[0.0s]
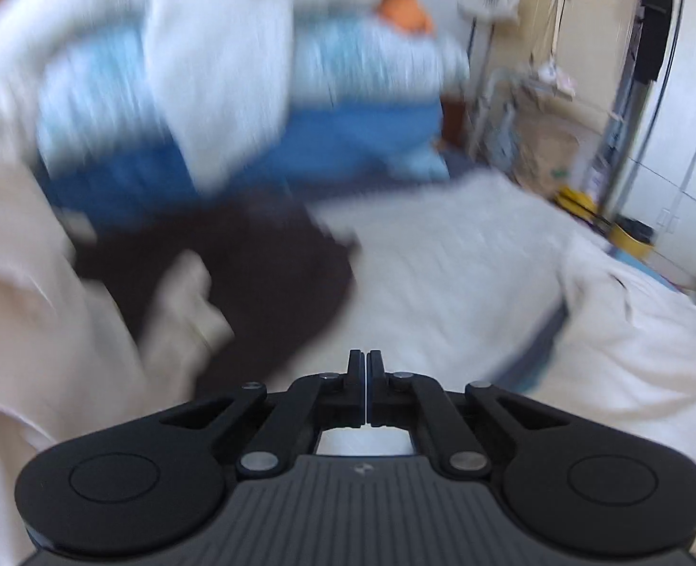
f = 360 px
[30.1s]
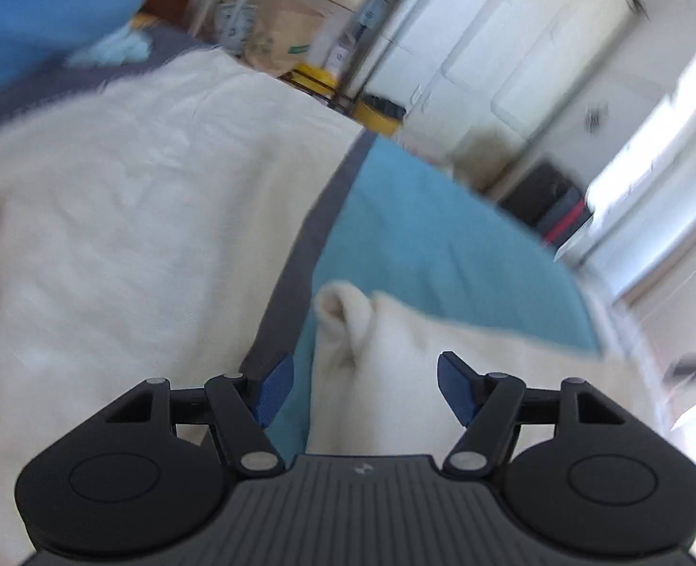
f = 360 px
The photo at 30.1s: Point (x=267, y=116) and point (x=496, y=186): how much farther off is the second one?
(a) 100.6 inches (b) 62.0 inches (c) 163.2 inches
(b) 62.0 inches
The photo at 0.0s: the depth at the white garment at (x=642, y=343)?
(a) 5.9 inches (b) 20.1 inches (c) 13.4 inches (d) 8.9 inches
(c) 13.4 inches
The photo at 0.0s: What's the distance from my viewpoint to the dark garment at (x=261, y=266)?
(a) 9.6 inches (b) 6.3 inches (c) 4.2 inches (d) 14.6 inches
(d) 14.6 inches
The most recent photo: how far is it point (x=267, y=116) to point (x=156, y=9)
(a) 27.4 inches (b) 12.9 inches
(a) 27.4 inches
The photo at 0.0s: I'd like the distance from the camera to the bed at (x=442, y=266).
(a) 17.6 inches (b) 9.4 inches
(a) 17.6 inches
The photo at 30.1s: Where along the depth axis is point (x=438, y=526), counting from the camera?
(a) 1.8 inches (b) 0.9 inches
(a) 1.8 inches
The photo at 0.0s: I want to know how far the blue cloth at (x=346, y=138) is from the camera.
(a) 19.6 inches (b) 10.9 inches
(a) 19.6 inches
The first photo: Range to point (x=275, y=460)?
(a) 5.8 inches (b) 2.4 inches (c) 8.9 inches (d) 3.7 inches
(b) 2.4 inches
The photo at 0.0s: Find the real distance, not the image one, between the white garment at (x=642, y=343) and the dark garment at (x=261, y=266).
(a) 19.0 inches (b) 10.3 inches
(a) 19.0 inches
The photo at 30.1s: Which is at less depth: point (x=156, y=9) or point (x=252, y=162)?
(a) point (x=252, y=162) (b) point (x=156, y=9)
(a) point (x=252, y=162)
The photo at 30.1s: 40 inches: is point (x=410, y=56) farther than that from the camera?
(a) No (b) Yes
(b) Yes
